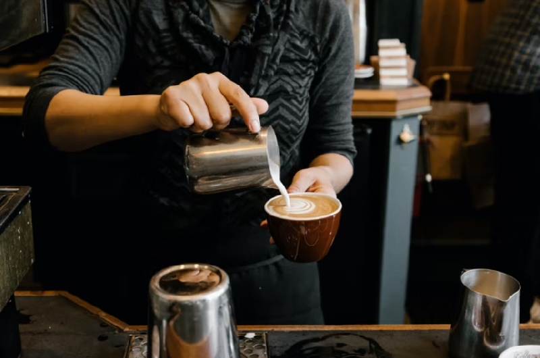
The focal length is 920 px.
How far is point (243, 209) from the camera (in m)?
1.317
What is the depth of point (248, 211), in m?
1.321
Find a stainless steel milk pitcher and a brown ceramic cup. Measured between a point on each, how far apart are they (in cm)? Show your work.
Stainless steel milk pitcher: pixel (230, 160), depth ~ 109.2 cm
Brown ceramic cup: pixel (304, 232), depth ~ 106.5 cm
Offset in the image plane ~ 12.1 cm
Depth offset = 109.2 - 106.5 = 2.7 cm
Total distance = sqrt(offset in the image plane**2 + depth offset**2) = sqrt(12.1**2 + 2.7**2) = 12.4 cm
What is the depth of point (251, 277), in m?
1.340
